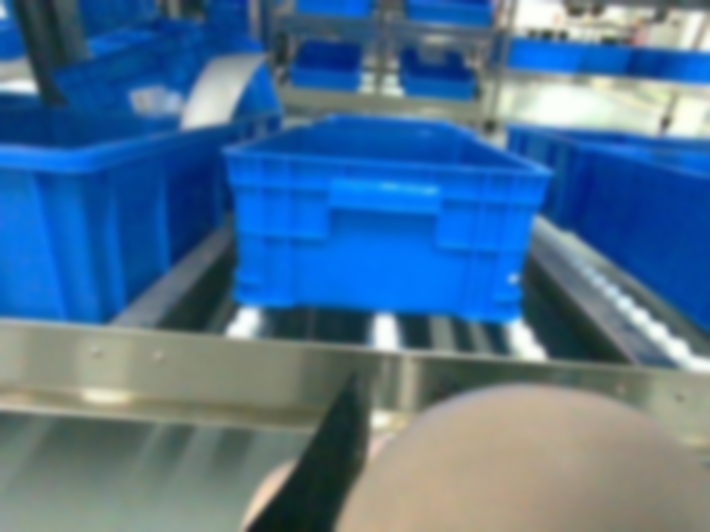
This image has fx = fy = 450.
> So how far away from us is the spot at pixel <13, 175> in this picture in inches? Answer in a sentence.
The distance between the camera and the spot at pixel <13, 175> comes out to 14 inches.
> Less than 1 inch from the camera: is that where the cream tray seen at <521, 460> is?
Nope
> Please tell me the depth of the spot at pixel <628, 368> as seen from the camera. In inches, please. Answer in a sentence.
The distance between the lens and the spot at pixel <628, 368> is 15 inches.
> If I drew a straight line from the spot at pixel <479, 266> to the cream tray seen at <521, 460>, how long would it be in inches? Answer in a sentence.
distance from the spot at pixel <479, 266> to the cream tray seen at <521, 460> is roughly 17 inches
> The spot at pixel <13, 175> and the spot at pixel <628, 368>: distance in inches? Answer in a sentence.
Measured in 3D, the distance from the spot at pixel <13, 175> to the spot at pixel <628, 368> is 21 inches.
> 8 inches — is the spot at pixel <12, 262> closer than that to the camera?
Nope
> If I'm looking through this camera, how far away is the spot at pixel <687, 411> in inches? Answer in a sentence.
In this image, the depth of the spot at pixel <687, 411> is roughly 16 inches.
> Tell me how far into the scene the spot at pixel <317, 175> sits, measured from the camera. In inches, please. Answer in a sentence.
The distance from the camera to the spot at pixel <317, 175> is 17 inches.
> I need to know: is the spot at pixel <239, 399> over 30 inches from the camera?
Nope
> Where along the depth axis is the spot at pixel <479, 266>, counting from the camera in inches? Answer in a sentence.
The range from the camera to the spot at pixel <479, 266> is 18 inches.
